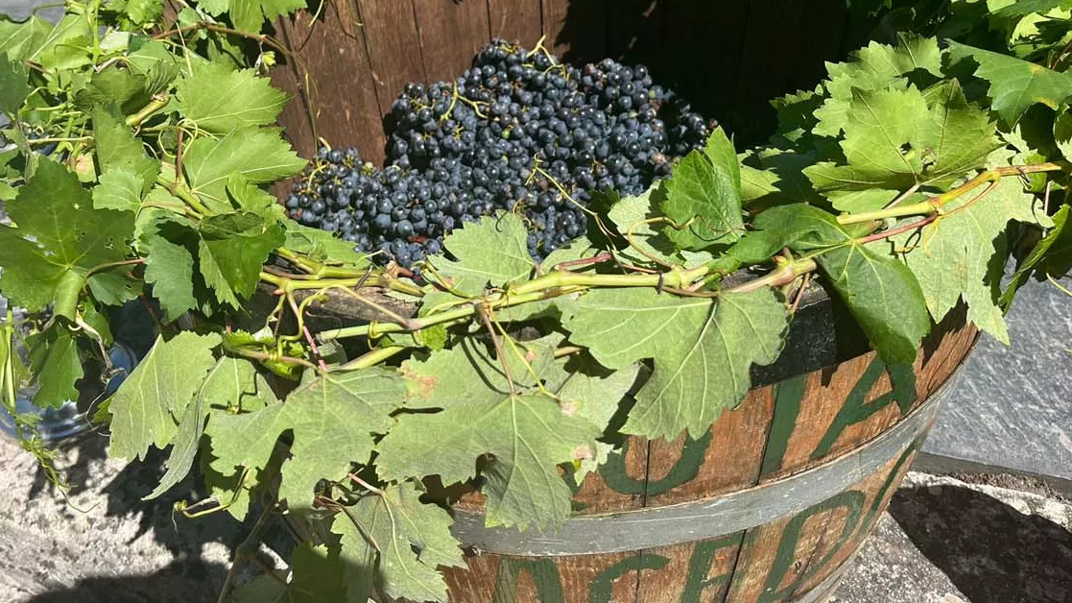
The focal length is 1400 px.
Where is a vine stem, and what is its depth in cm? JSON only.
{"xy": [690, 276], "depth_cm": 77.8}
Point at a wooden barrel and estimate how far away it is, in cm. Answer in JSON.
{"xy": [559, 13], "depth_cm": 141.5}
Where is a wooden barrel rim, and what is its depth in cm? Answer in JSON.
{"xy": [706, 509], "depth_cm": 90.8}
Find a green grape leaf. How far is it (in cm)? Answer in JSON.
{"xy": [681, 349], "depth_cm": 77.6}
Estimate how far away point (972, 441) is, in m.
1.304
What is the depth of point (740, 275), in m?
0.780
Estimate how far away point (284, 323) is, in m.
0.825
